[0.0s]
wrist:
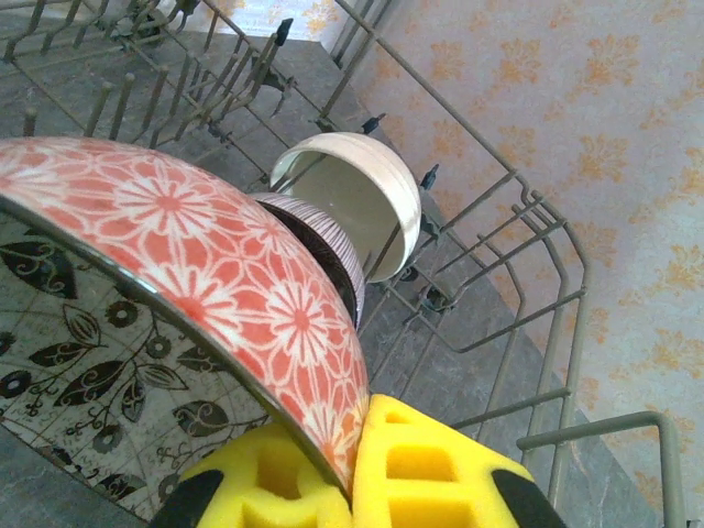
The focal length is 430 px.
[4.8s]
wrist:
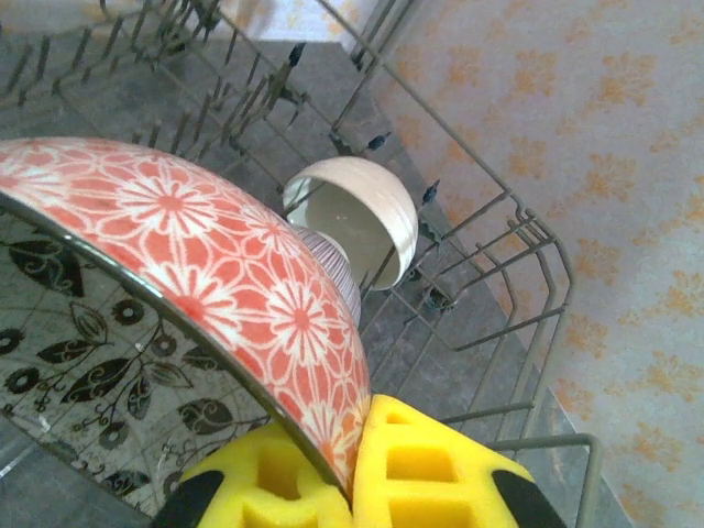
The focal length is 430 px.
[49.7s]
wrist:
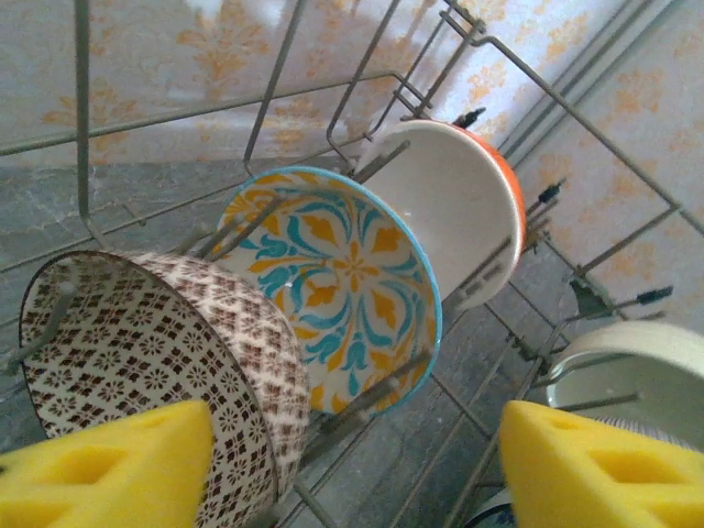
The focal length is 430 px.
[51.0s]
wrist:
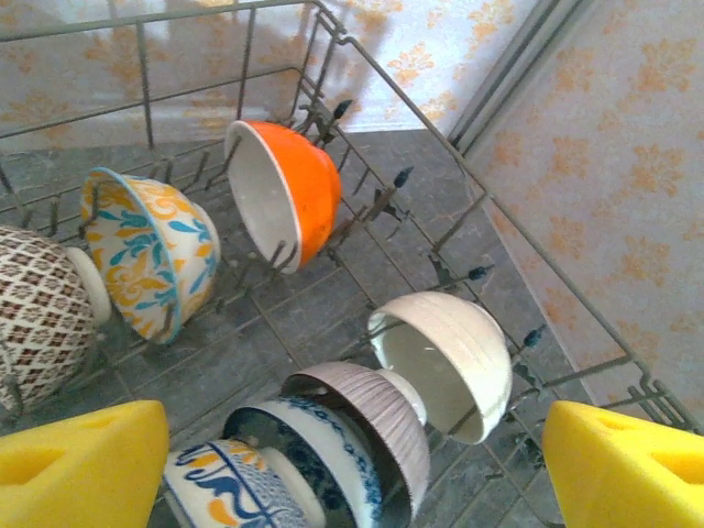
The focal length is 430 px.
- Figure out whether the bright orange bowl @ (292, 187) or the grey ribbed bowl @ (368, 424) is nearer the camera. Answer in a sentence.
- The closer one is the grey ribbed bowl.
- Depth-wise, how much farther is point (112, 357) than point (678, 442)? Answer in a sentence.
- Point (112, 357) is farther by 10.1 inches.
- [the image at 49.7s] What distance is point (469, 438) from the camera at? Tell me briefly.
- Depth: 11.8 inches.
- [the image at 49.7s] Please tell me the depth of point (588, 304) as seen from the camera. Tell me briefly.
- 11.8 inches or so.
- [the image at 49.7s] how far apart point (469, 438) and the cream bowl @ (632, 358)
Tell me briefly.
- Somewhere around 4.6 inches.
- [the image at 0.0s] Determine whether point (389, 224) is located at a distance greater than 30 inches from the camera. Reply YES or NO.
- NO
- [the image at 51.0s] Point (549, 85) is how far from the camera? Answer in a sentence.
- It's roughly 19.7 inches from the lens.
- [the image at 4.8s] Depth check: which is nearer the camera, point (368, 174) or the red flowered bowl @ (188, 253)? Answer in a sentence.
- The red flowered bowl @ (188, 253) is nearer.
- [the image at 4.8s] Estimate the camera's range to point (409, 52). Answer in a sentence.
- The camera is 23.3 inches from point (409, 52).
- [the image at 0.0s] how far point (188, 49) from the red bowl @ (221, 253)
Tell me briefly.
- Just about 18.3 inches.
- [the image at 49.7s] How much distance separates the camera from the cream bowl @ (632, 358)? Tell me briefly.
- Approximately 9.9 inches.
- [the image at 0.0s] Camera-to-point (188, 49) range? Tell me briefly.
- Estimated at 17.5 inches.
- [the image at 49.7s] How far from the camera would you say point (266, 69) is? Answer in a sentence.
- I'd say 12.0 inches.
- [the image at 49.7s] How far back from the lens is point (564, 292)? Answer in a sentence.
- The depth is 18.2 inches.
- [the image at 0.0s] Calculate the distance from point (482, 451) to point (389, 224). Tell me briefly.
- 9.2 inches or so.
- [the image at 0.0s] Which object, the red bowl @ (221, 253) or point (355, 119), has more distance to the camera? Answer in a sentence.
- I think point (355, 119).
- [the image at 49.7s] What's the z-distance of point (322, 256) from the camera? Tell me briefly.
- Somewhere near 8.9 inches.
